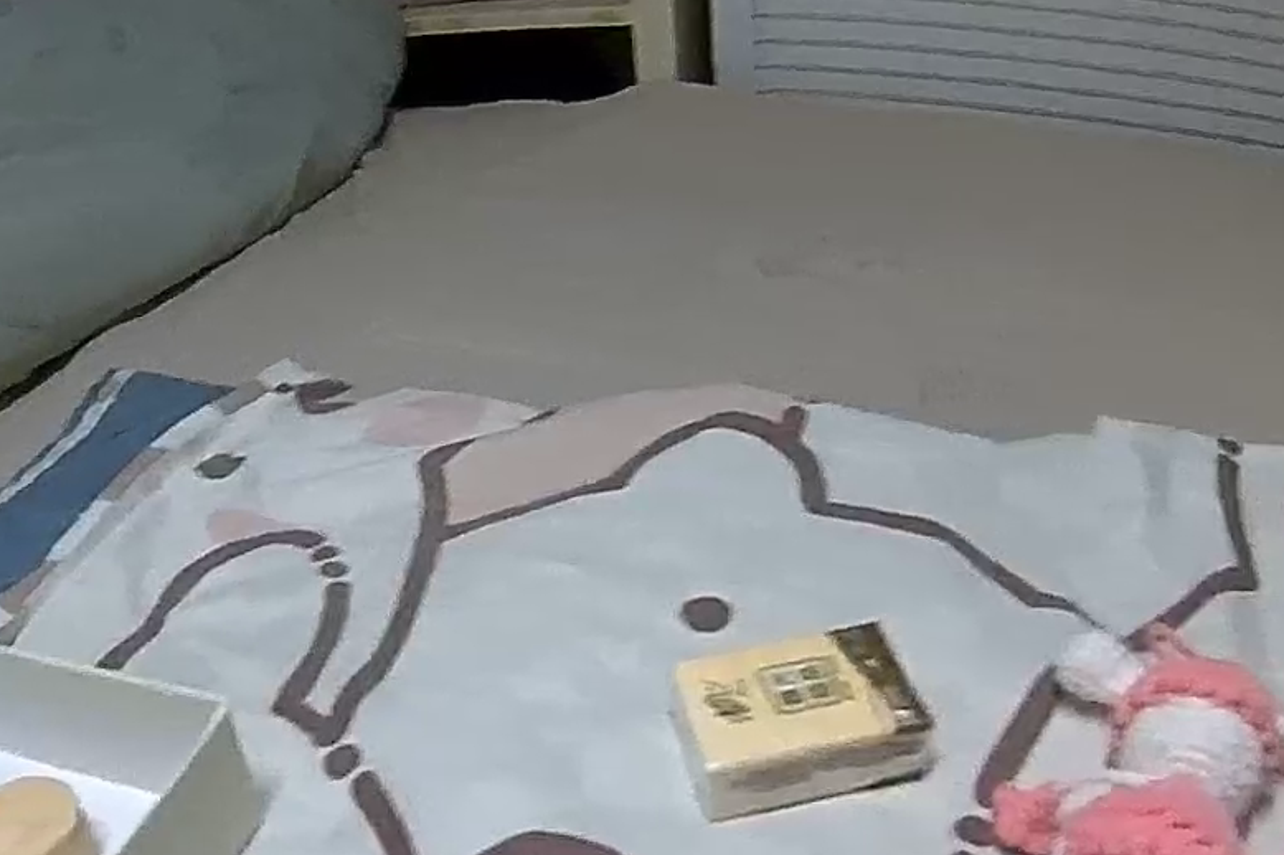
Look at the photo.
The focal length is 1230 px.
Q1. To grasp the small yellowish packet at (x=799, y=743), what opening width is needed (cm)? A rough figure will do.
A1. 7 centimeters

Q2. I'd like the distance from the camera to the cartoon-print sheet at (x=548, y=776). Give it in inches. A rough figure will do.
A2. 15 inches

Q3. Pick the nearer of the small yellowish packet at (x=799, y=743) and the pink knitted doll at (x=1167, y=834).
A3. The pink knitted doll

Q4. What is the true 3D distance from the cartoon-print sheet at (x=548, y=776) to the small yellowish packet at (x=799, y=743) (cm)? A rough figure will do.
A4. 8 centimeters

